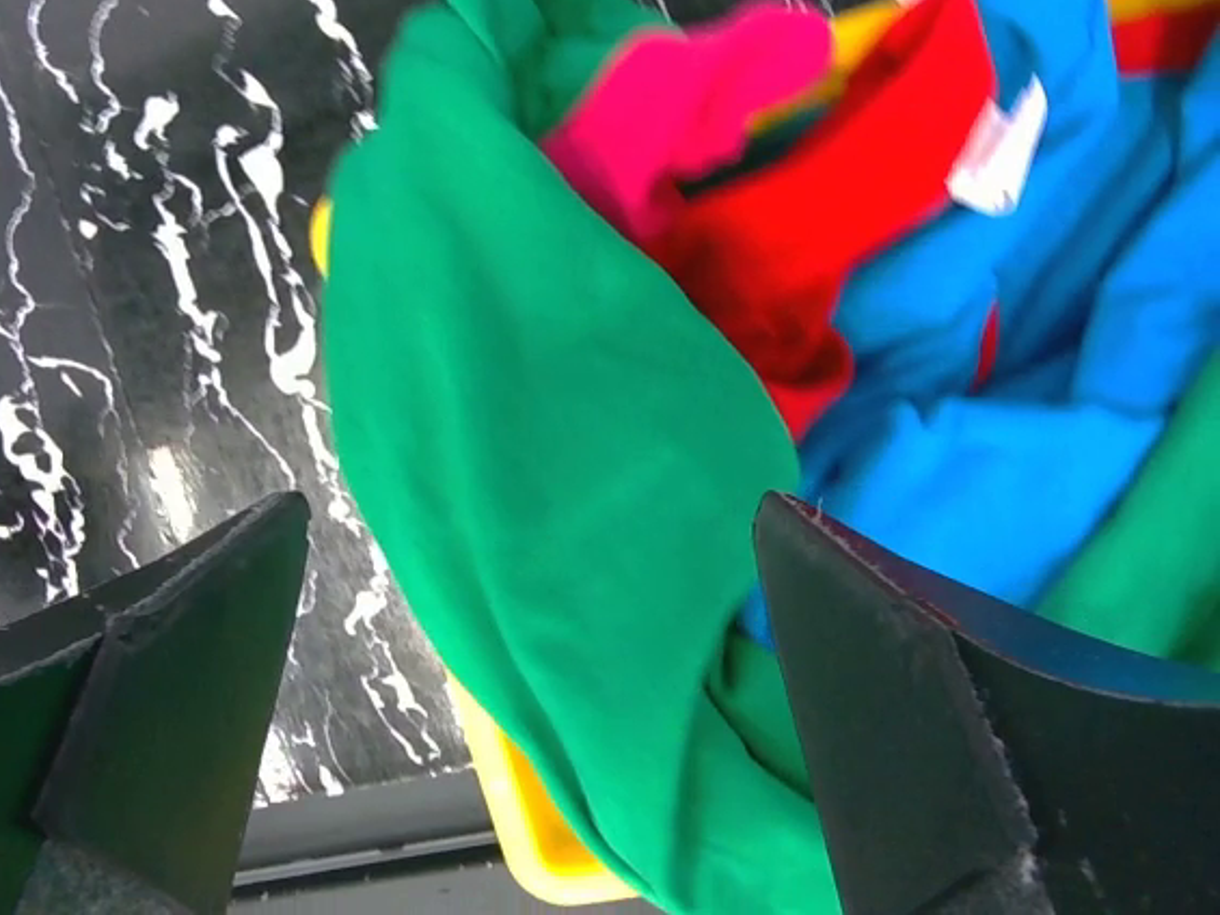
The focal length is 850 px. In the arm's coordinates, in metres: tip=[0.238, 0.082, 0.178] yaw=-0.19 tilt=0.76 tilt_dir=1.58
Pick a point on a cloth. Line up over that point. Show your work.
Cloth: at (560, 445)
Where the gripper would land: (572, 459)
Offset right in the picture: about -0.003 m
Offset up in the picture: about 0.004 m
Picture right, in the arm's axes = (cos(yaw), sin(yaw)) = (cos(-0.19), sin(-0.19)) = (0.982, -0.189)
Picture up, in the arm's axes = (-sin(yaw), cos(yaw)) = (0.189, 0.982)
Move = offset right * picture right + offset up * picture up = -0.003 * (0.982, -0.189) + 0.004 * (0.189, 0.982) = (-0.002, 0.004) m
New position = tip + move = (0.238, 0.082) + (-0.002, 0.004) = (0.236, 0.086) m
Length of the move = sqrt((-0.002)^2 + 0.004^2) = 0.004 m
Already lined up (within 0.02 m)? 0.004 < 0.02, so yes
